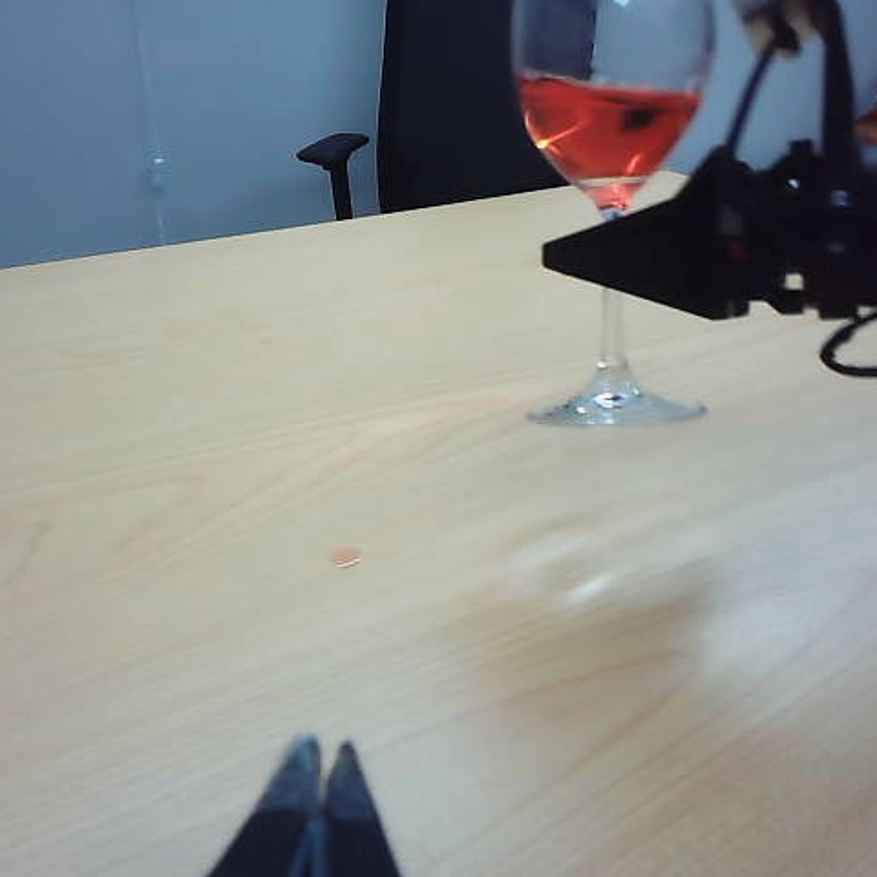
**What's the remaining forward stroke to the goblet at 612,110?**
about 10.3 in

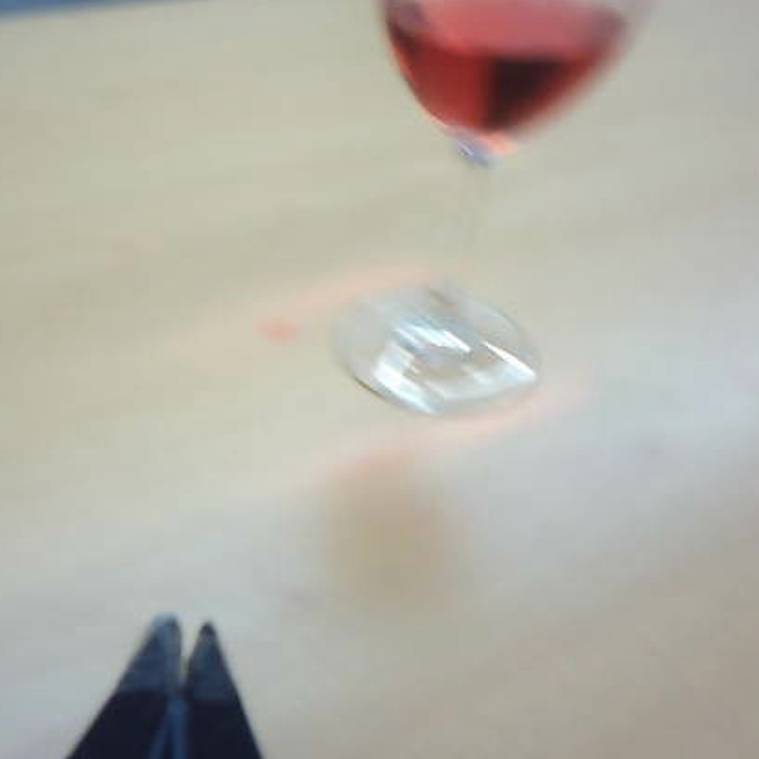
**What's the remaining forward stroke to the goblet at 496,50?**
about 5.9 in

